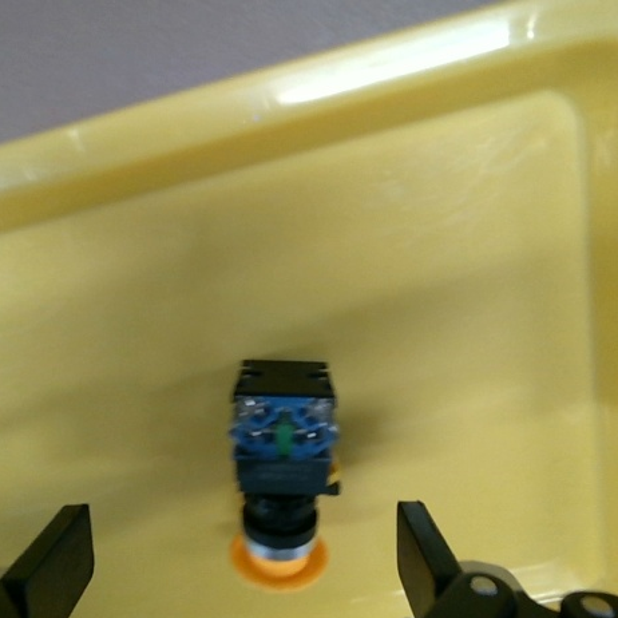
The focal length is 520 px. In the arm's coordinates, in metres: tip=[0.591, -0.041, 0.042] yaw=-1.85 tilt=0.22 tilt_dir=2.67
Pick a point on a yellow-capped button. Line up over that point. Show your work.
Yellow-capped button: pixel (282, 470)
Going straight down, the gripper lands at: (249, 478)
Gap right in the image ~ 0.012 m
Gap up in the image ~ 0.005 m
Image right, in the arm's axes = (cos(yaw), sin(yaw)) = (cos(-1.85), sin(-1.85)) = (-0.276, -0.961)
Image up, in the arm's axes = (-sin(yaw), cos(yaw)) = (0.961, -0.276)
Move = gap right * image right + gap up * image up = 0.012 * (-0.276, -0.961) + 0.005 * (0.961, -0.276) = (0.001, -0.013) m
New position = tip + move = (0.591, -0.041) + (0.001, -0.013) = (0.592, -0.054) m
Length of the move = sqrt(0.001**2 + (-0.013)**2) = 0.013 m
Lined up to begin with (within 0.02 m)? 0.013 < 0.02, so yes
